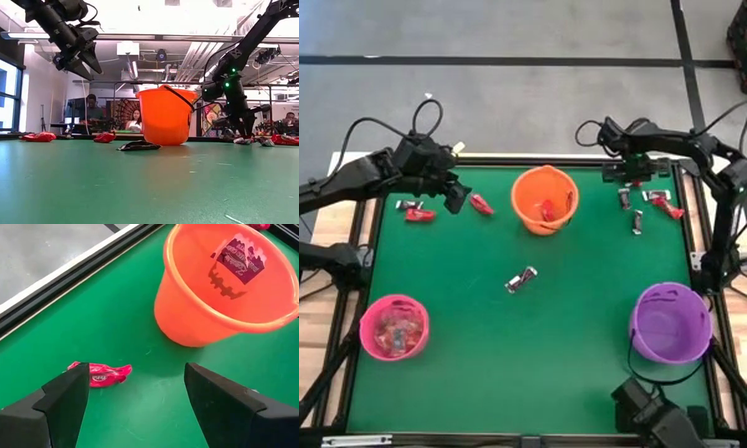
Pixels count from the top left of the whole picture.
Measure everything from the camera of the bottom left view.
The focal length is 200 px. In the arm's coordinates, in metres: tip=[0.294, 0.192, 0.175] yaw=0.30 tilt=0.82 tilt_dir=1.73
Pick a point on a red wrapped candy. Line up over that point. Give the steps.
Red wrapped candy: at (102, 373)
Spot straight below the gripper: (110, 411)
Gap right in the picture ≈ -0.014 m
Gap up in the picture ≈ 0.046 m
Picture right, in the arm's axes = (cos(yaw), sin(yaw)) = (cos(0.30), sin(0.30)) = (0.955, 0.296)
Picture up, in the arm's axes = (-sin(yaw), cos(yaw)) = (-0.296, 0.955)
Move = gap right × picture right + gap up × picture up = -0.014 × (0.955, 0.296) + 0.046 × (-0.296, 0.955) = (-0.027, 0.040) m
Goal = tip + move = (0.294, 0.192) + (-0.027, 0.040) = (0.267, 0.232) m
Distance to move = √((-0.027)² + 0.040²) = 0.048 m
Already lined up (within 0.02 m)? 0.048 ≥ 0.02, so no
